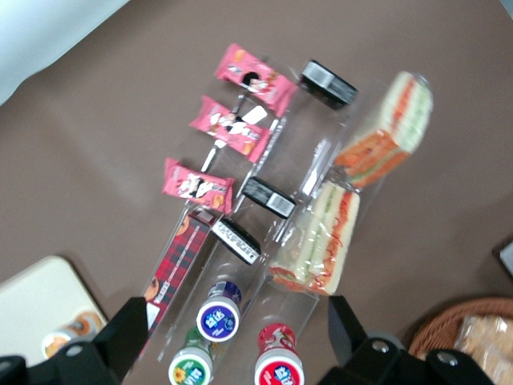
Compared with the jaws, the sandwich near column 317, row 242 is off to the right.
In this image, the near-identical wedge near column 390, row 129 sits on the gripper's right.
To be level with the sandwich near column 317, row 242, the gripper must still advance 18 cm.
Aiming the end effector at the near-identical wedge near column 390, row 129 requires, in the camera image, a move up.
